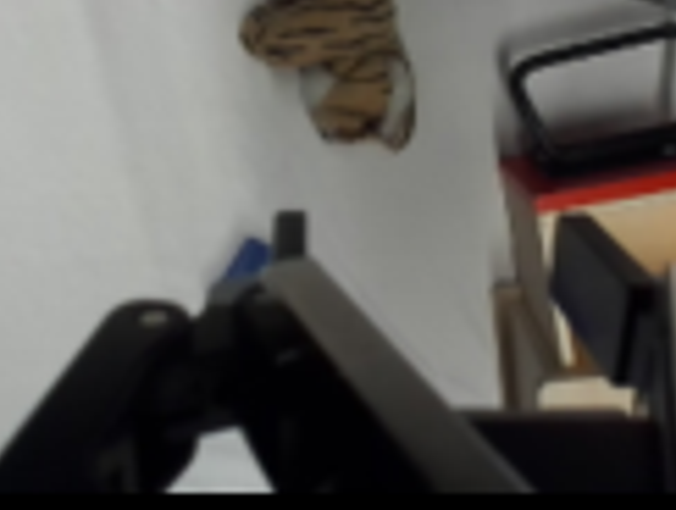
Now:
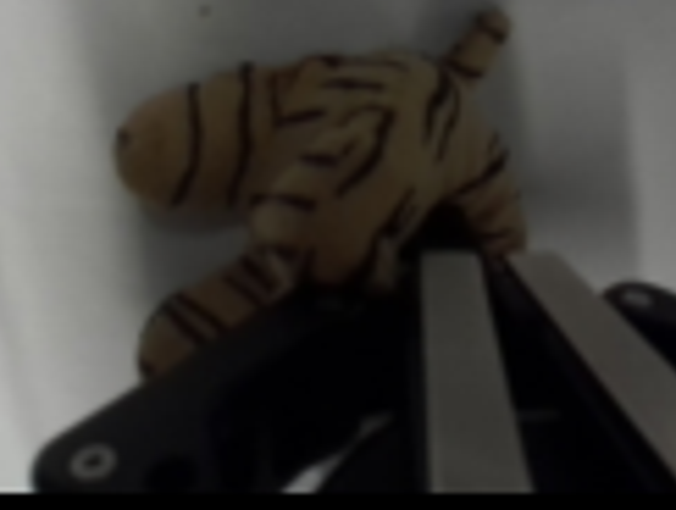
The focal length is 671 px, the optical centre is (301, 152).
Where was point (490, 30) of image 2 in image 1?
out of view
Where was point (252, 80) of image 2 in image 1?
out of view
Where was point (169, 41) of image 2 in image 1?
out of view
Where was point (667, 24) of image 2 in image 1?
out of view
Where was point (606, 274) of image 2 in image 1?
[450, 14]
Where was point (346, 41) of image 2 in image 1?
out of view
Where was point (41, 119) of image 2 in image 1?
out of view
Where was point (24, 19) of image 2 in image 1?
out of view
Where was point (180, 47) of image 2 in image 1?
out of view
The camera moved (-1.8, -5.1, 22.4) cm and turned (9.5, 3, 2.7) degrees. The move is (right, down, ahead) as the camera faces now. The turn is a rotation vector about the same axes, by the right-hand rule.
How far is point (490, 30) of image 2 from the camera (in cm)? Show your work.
Same point in image 1: out of view, so can't triangulate
Depth ≈ 16.6 cm
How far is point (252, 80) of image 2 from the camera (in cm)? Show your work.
Same point in image 1: out of view, so can't triangulate
Depth ≈ 15.4 cm
